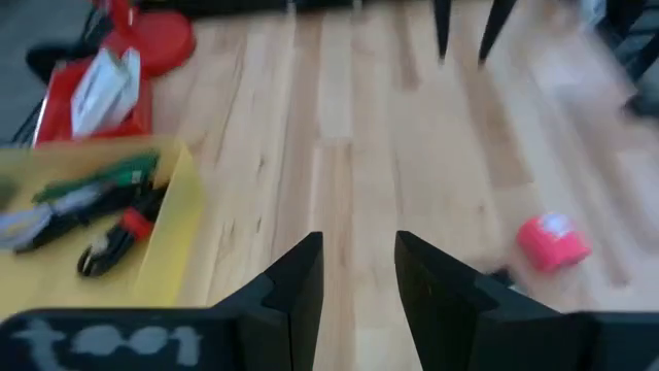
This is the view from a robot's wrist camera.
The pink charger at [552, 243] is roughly 4cm across.
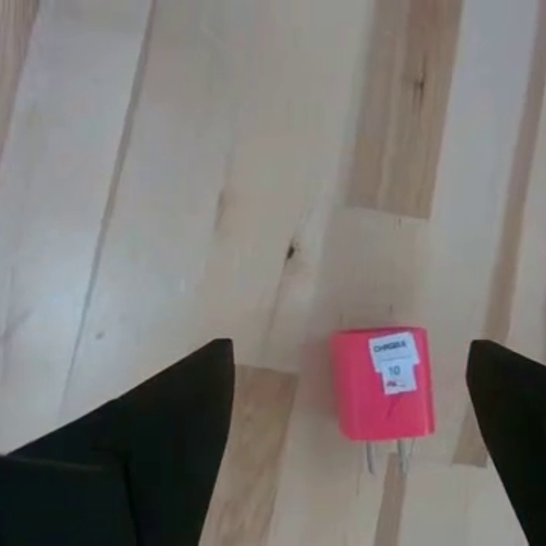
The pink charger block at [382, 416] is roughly 3cm across.
